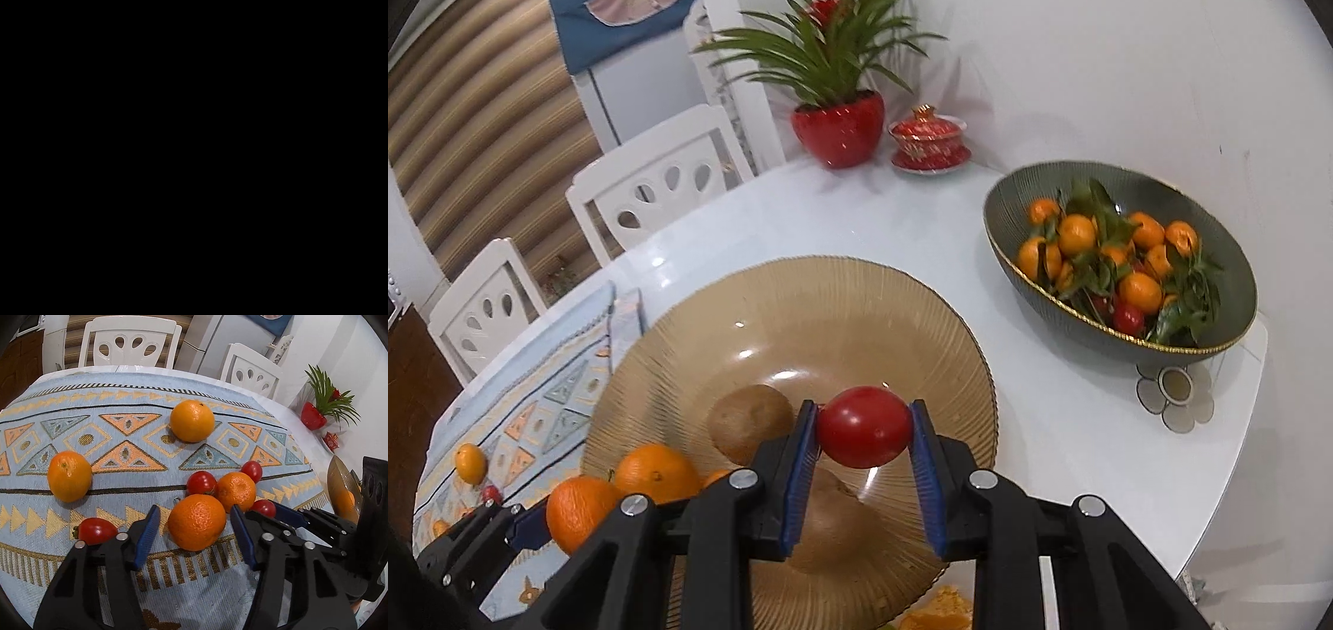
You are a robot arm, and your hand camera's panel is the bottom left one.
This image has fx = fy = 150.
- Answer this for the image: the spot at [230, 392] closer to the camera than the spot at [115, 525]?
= No.
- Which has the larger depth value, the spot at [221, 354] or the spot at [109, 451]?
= spot at [221, 354]
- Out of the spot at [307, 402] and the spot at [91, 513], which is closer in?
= spot at [91, 513]
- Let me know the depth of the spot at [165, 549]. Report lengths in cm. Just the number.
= 11.0
